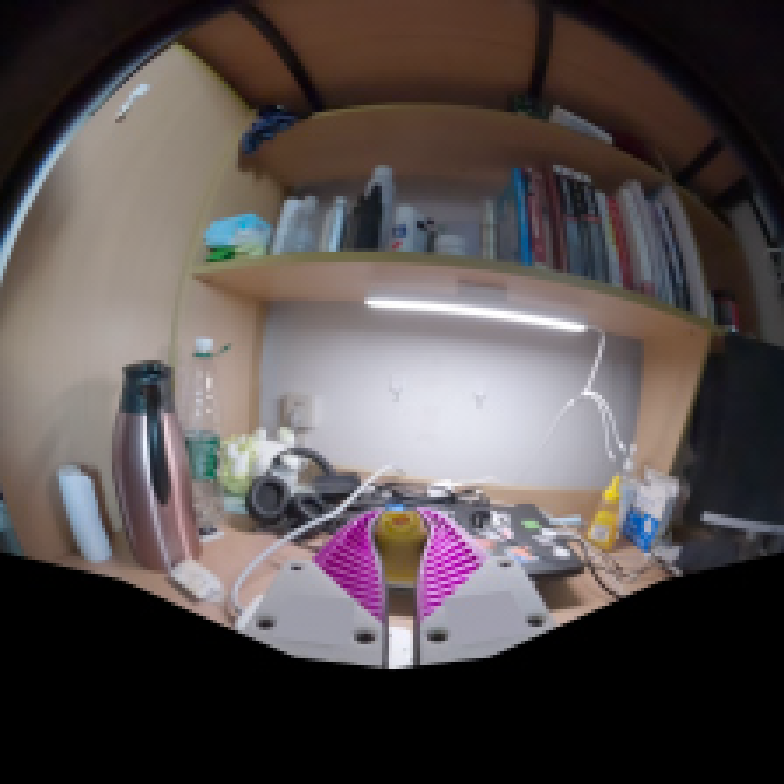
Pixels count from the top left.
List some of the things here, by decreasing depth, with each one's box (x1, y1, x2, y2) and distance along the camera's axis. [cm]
white plush toy: [220, 427, 304, 497], 54.0 cm
black headphones: [245, 448, 336, 528], 49.8 cm
white cylindrical bottle: [364, 164, 396, 252], 49.5 cm
white cylindrical bottle: [270, 196, 301, 256], 45.2 cm
white cylindrical bottle: [287, 196, 318, 252], 43.3 cm
yellow bottle: [584, 476, 620, 553], 43.0 cm
clear plastic bottle: [178, 340, 224, 532], 42.8 cm
white cylindrical bottle: [318, 196, 346, 252], 41.9 cm
book: [525, 168, 546, 266], 40.9 cm
book: [532, 168, 556, 270], 40.6 cm
book: [542, 168, 567, 273], 40.5 cm
book: [553, 164, 588, 276], 40.5 cm
rose gold thermos: [112, 360, 203, 570], 24.4 cm

